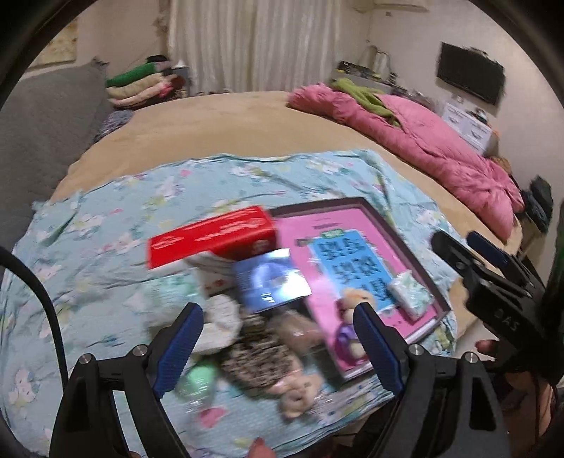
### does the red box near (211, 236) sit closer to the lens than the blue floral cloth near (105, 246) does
Yes

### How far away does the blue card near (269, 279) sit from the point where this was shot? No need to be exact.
Roughly 251 mm

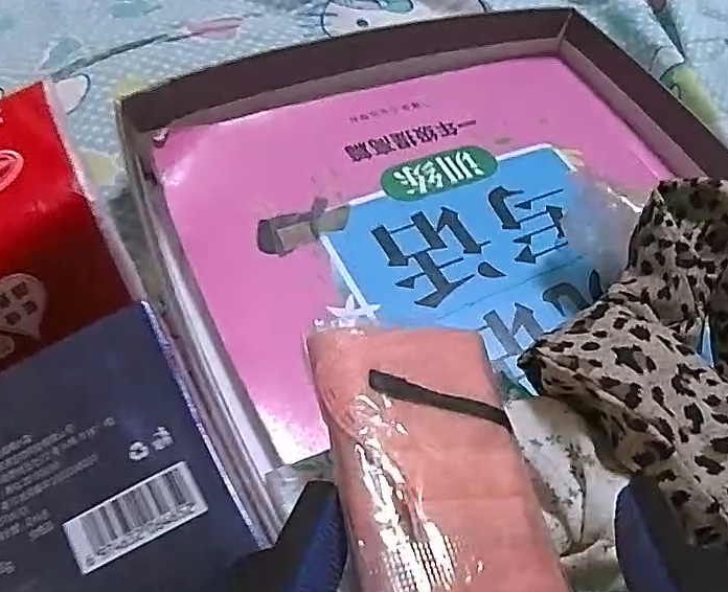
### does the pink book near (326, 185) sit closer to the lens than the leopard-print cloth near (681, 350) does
No

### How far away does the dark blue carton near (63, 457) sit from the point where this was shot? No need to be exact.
Roughly 119 mm

